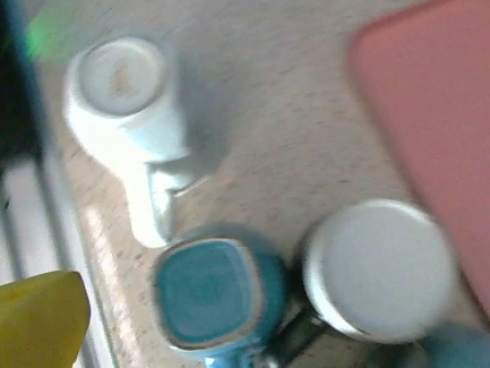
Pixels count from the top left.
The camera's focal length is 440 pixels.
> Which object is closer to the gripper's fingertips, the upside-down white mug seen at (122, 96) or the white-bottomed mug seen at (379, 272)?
The white-bottomed mug
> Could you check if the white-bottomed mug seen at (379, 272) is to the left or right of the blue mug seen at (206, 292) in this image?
Right
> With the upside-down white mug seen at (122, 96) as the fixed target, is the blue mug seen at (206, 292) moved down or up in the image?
Up
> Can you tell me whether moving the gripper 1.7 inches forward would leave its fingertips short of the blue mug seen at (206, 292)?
Yes
